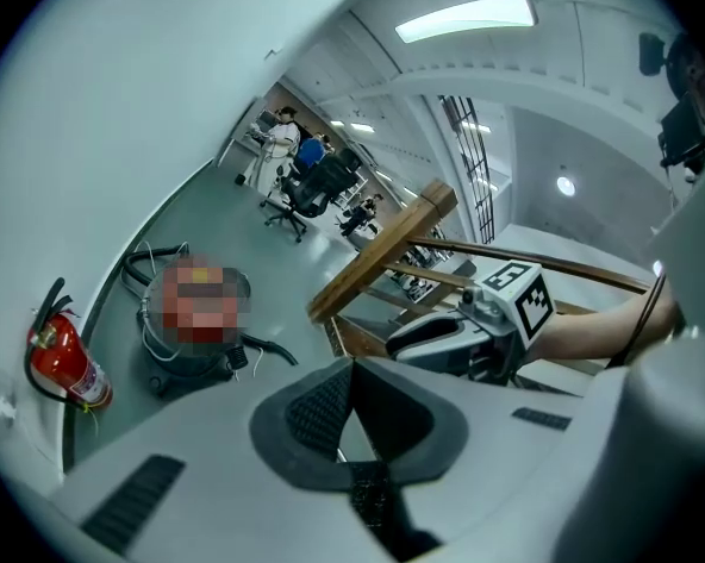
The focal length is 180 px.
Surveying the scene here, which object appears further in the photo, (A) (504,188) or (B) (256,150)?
(A) (504,188)

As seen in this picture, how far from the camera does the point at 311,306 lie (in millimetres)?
1357

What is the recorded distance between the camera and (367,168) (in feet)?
16.671

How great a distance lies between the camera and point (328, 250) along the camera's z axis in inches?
104.74

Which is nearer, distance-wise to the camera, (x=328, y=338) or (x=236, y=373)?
(x=236, y=373)

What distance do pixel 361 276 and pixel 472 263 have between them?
1623 millimetres

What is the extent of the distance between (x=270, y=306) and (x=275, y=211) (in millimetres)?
1495

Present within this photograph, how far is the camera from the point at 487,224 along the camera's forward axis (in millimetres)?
4723

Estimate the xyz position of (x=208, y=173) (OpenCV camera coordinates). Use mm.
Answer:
(-1653, -1229, 1525)

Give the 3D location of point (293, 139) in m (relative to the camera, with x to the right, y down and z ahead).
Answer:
(-0.829, -1.989, 2.040)

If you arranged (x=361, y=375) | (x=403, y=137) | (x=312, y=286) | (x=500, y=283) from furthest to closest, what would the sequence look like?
(x=403, y=137) → (x=312, y=286) → (x=500, y=283) → (x=361, y=375)

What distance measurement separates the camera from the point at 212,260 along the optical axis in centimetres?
98.4

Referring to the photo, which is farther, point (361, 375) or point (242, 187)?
point (242, 187)

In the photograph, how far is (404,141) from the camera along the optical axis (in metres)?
3.352

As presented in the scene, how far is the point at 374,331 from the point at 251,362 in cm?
85.4

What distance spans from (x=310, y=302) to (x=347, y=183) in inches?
51.55

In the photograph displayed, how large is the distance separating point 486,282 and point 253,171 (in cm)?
293.5

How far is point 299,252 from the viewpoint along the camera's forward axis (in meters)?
1.939

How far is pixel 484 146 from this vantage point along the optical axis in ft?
9.271

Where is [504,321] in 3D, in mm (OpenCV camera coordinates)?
(158, 44, 154)

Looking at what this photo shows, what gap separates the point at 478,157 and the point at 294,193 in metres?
4.195

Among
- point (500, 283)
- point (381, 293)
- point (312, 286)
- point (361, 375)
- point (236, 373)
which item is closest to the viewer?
point (361, 375)

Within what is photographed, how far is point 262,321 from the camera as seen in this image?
3.293 feet
